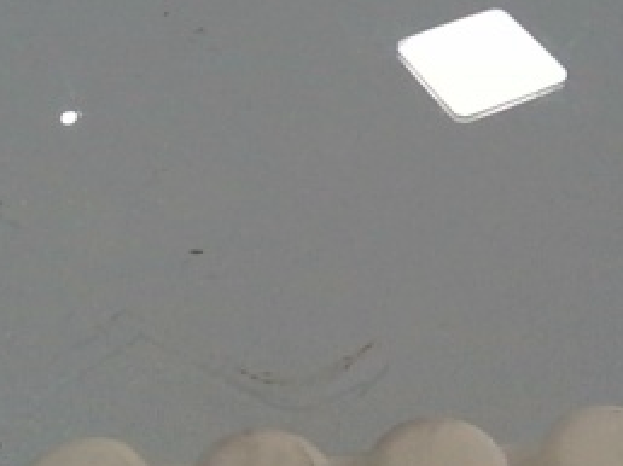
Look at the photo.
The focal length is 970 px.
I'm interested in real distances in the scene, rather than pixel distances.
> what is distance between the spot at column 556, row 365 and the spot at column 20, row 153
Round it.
Around 16 centimetres.
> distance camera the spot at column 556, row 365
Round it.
Around 22 centimetres.
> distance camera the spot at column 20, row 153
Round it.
Around 28 centimetres.
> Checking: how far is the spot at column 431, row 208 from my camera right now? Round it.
Around 26 centimetres.
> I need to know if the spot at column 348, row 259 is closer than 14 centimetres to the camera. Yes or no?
No.
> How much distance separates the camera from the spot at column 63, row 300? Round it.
Around 24 centimetres.
